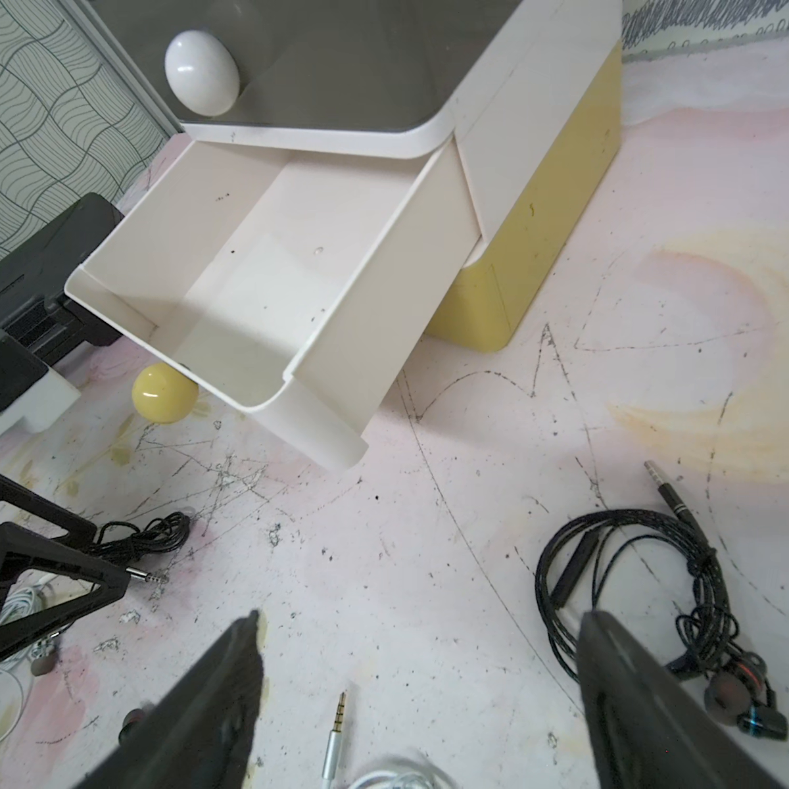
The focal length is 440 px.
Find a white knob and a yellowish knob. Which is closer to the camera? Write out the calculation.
White knob: at (201, 70), depth ≈ 18.1 cm
Yellowish knob: at (166, 392), depth ≈ 21.0 cm
Comparison: 18.1 < 21.0
Closer: white knob
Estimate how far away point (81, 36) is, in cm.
61.9
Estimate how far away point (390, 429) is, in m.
0.286
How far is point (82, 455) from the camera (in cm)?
39.0
